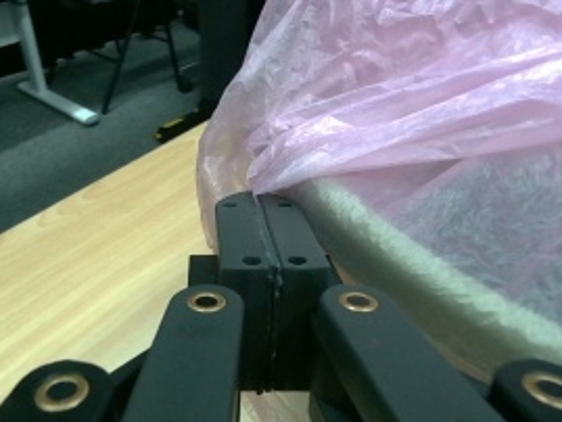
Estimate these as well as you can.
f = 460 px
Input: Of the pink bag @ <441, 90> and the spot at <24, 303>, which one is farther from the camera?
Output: The spot at <24, 303> lies farther out.
